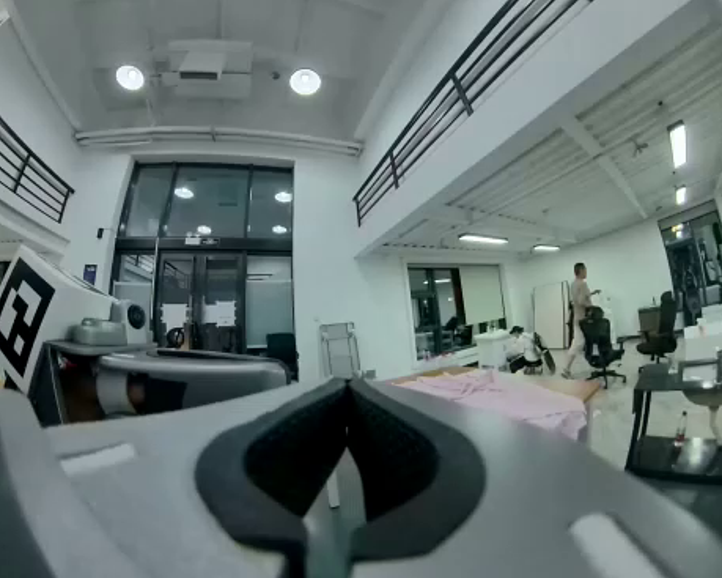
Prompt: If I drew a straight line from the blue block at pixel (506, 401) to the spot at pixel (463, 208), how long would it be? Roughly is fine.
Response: I can't find the blue block in this picture.

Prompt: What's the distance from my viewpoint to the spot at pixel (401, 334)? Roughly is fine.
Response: 4.8 meters

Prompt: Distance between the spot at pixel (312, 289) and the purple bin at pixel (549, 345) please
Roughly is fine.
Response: I don't see a purple bin.

